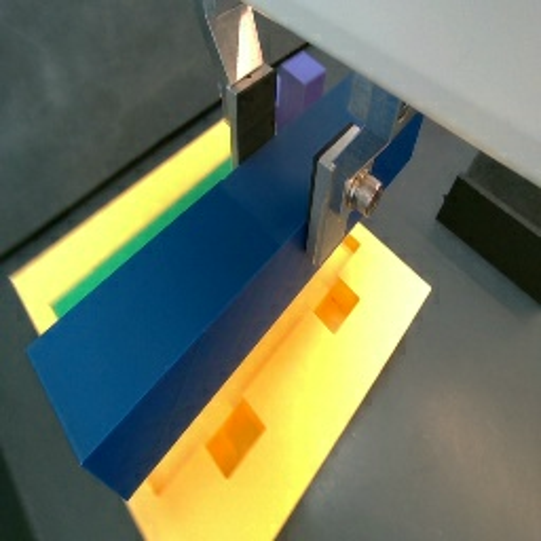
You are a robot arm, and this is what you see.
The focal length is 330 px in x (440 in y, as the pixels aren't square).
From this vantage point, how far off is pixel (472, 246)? Roughly 34.4 cm from the viewpoint.
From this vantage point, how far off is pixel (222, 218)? Roughly 14.0 cm from the viewpoint.
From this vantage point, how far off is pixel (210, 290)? Roughly 12.2 cm from the viewpoint.
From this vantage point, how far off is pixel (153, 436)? Roughly 11.7 cm from the viewpoint.
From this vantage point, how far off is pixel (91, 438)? Roughly 9.6 cm from the viewpoint.
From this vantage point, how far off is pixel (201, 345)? Roughly 11.6 cm from the viewpoint.
